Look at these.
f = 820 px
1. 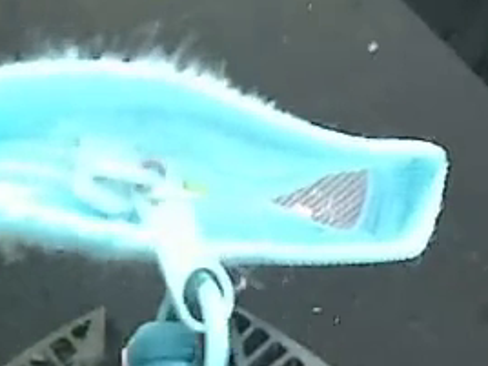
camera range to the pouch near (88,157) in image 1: 137mm.
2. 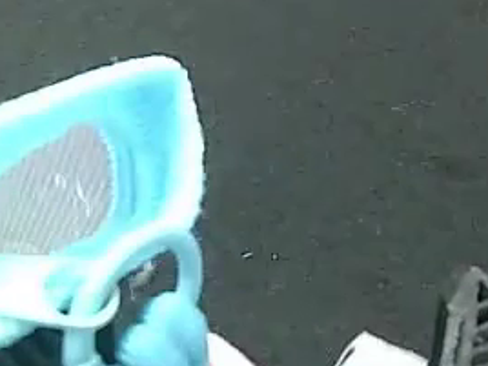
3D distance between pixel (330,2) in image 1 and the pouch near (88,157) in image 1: 333mm.
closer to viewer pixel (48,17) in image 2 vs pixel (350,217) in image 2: Pixel (350,217) in image 2.
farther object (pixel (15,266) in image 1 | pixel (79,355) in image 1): Pixel (15,266) in image 1.
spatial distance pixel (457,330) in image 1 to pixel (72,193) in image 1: 266mm.
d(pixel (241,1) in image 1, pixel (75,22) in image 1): 93mm.
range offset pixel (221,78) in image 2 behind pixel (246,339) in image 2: 74mm.
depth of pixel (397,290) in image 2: 288mm.
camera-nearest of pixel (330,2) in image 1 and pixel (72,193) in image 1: Pixel (72,193) in image 1.
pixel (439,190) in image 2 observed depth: 318mm.
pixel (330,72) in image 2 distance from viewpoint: 353mm.
